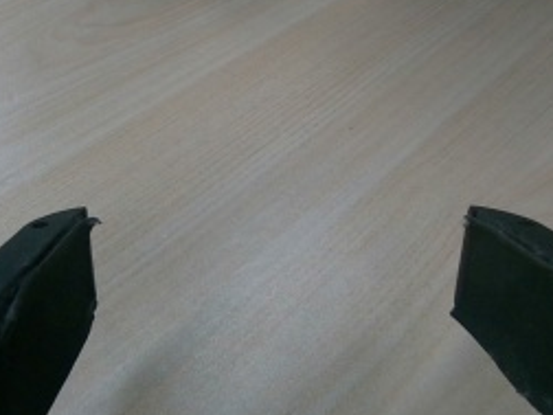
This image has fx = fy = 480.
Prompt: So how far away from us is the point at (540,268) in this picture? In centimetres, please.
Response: around 7.7 centimetres

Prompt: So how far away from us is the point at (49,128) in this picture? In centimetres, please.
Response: around 16.7 centimetres

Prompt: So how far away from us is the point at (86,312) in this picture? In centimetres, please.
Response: around 8.9 centimetres

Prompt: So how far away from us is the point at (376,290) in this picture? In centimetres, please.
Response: around 13.5 centimetres

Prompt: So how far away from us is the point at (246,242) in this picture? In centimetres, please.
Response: around 14.2 centimetres

